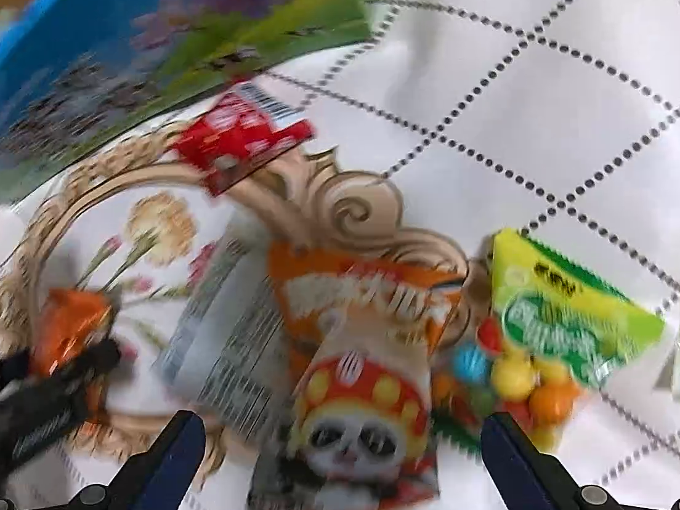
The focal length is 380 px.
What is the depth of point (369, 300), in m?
0.142
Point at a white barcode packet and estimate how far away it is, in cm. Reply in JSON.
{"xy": [222, 361], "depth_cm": 16.1}
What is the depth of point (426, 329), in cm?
13.7
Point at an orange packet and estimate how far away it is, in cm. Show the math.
Position in the image: (315, 283)
Opposite edges: (282, 313), (459, 274)
Size in the image = sqrt((459 - 282)^2 + (313 - 274)^2) = 181 px
True size ≈ 7.1 cm
Distance from the camera = focal length * true size / size in the image = 380 * 7.1 / 181 = 14.9 cm
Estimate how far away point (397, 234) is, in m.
0.142
